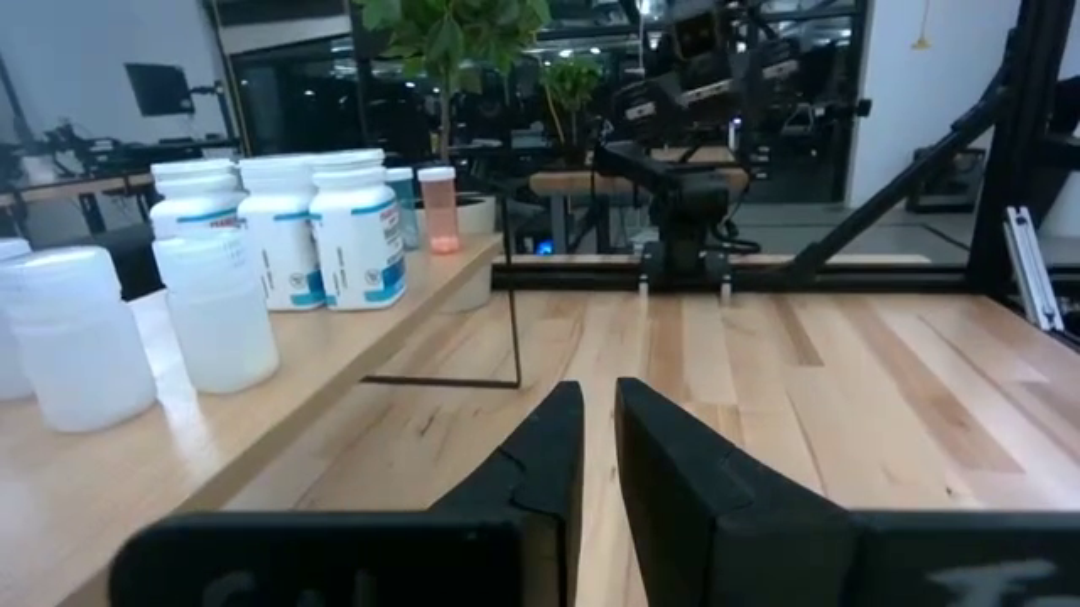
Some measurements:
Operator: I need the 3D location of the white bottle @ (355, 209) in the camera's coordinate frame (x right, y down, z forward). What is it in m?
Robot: -0.097, -0.051, 0.279
